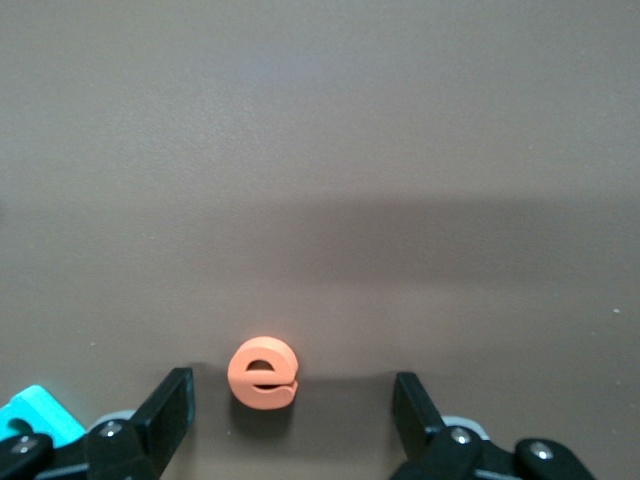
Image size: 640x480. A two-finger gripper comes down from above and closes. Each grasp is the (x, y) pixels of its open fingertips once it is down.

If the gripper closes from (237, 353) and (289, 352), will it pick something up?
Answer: No

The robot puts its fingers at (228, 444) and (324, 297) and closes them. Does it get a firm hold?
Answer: Yes

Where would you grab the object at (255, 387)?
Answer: [[209, 342], [324, 398]]

